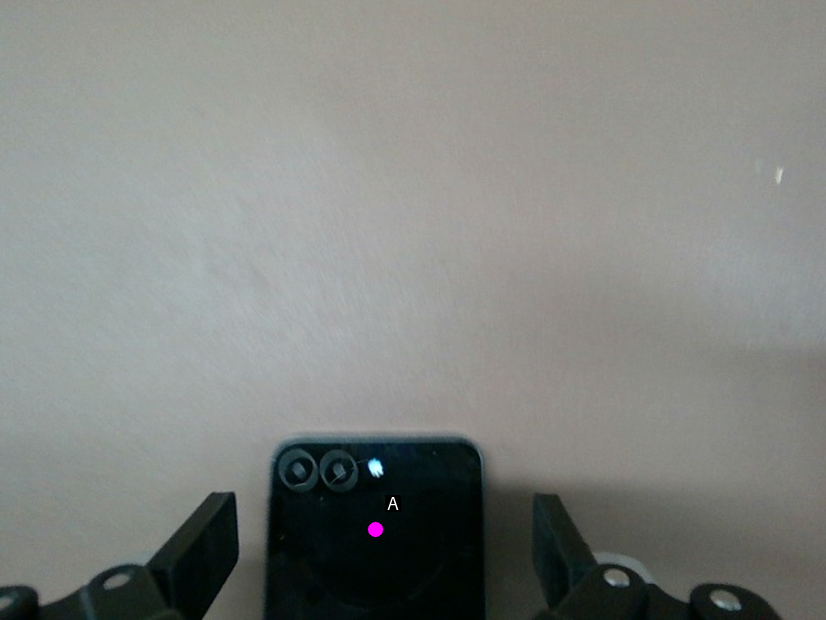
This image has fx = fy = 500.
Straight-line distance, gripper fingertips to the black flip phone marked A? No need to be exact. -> 1 cm
